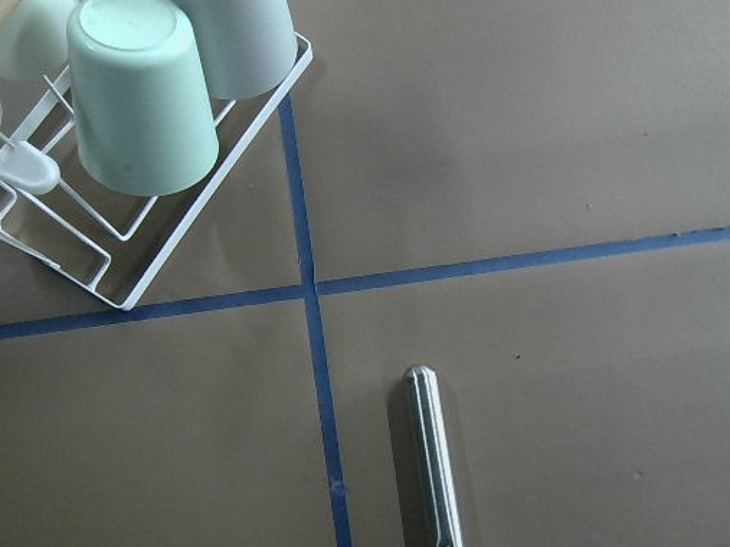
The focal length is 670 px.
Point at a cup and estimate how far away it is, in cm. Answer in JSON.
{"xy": [141, 104], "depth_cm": 32.6}
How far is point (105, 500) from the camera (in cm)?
43.3
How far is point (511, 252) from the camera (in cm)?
47.3
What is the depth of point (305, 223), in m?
0.466
